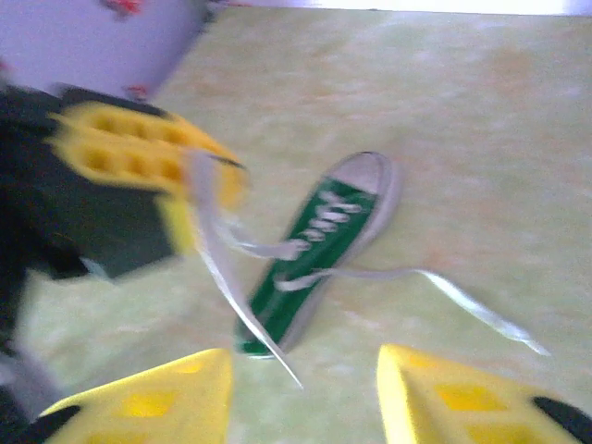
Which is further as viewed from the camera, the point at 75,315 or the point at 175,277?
the point at 75,315

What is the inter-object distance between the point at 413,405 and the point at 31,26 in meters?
0.76

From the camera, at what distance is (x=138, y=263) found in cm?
13.8

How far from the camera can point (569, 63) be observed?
0.41 metres

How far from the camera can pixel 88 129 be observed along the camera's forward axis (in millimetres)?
123

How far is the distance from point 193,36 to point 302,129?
1.528ft

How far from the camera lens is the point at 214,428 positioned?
77mm

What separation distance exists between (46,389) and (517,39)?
2.495 ft

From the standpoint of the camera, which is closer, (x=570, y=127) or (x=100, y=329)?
(x=570, y=127)

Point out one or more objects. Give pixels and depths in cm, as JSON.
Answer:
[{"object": "shoe", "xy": [323, 245], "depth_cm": 37.2}]

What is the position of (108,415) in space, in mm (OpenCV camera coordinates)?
(-33, 33, 61)

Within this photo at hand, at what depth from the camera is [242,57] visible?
2.101 feet

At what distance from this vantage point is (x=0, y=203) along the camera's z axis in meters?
0.11

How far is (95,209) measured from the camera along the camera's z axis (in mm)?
112

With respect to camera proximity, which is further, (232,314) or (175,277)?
(175,277)

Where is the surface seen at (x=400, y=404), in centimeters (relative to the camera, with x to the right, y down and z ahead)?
(2.2, 3.9, 7.6)

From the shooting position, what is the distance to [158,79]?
0.77m

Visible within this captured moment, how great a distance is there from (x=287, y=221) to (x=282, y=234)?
0.059 ft
